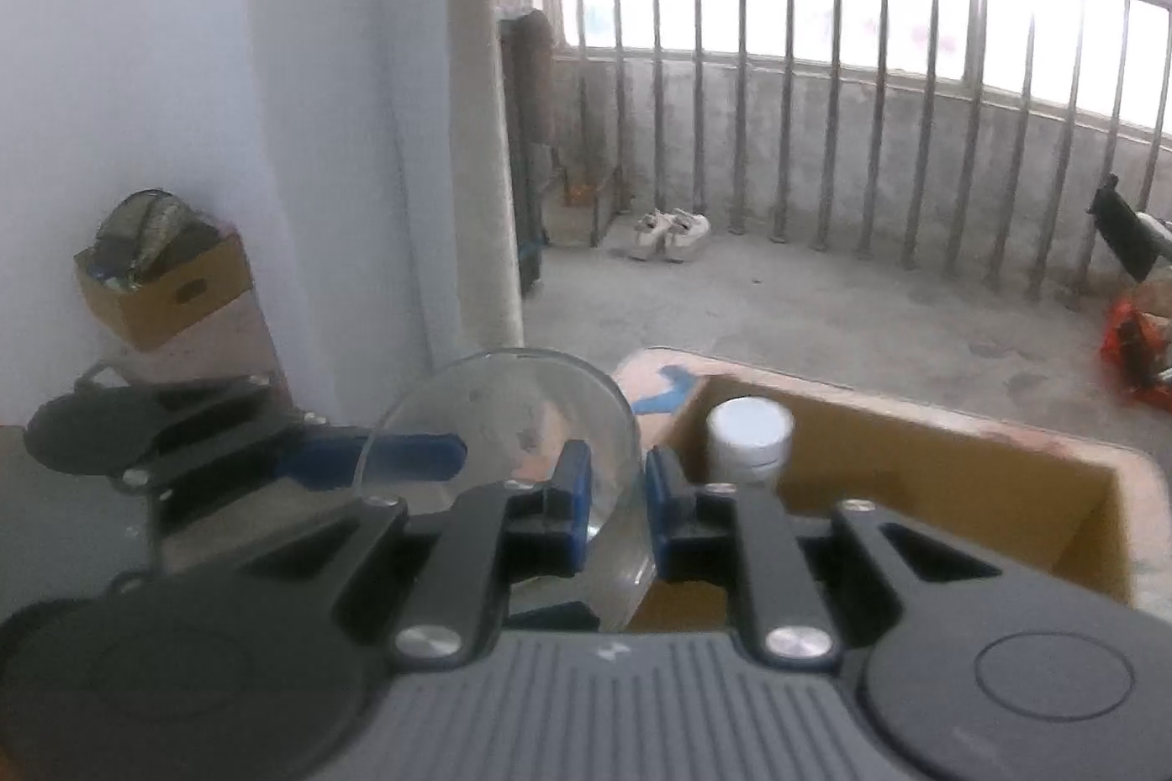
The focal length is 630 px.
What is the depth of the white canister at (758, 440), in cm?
43.0
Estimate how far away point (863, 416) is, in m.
0.41
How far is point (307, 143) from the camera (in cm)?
98.5
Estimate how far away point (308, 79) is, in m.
0.94
